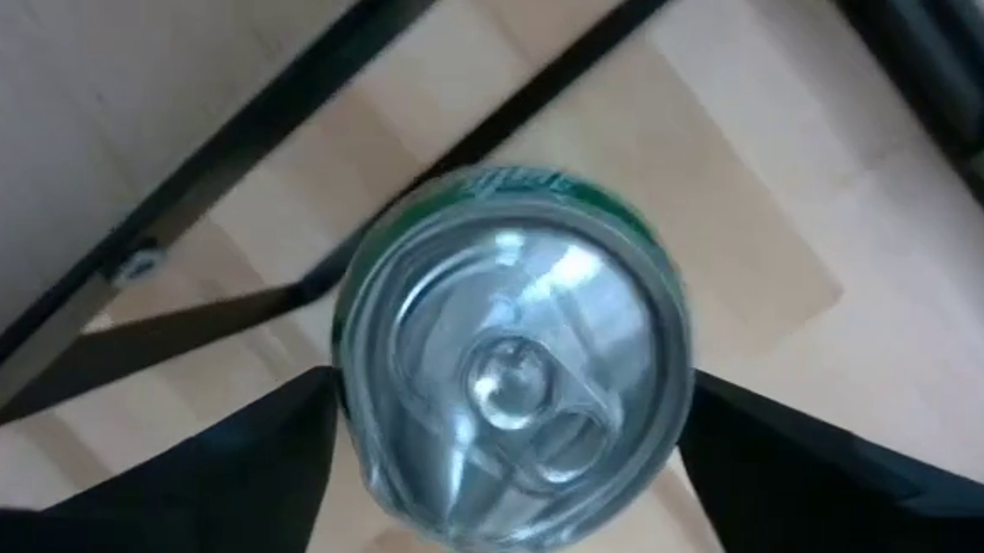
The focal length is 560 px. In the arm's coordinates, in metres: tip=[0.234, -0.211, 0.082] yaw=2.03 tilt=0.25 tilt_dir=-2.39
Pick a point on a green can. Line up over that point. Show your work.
Green can: pixel (511, 385)
Where the gripper would land: (521, 398)
Offset right in the image ≈ -0.002 m
Offset up in the image ≈ 0.007 m
Image right, in the arm's axes = (cos(yaw), sin(yaw)) = (cos(2.03), sin(2.03)) = (-0.443, 0.896)
Image up, in the arm's axes = (-sin(yaw), cos(yaw)) = (-0.896, -0.443)
Move = offset right × image right + offset up × image up = -0.002 × (-0.443, 0.896) + 0.007 × (-0.896, -0.443) = (-0.005, -0.005) m
New position = tip + move = (0.234, -0.211) + (-0.005, -0.005) = (0.229, -0.216) m
Length of the move = √((-0.005)² + (-0.005)²) = 0.007 m
Lined up to begin with (within 0.02 m)? 0.007 < 0.02, so yes
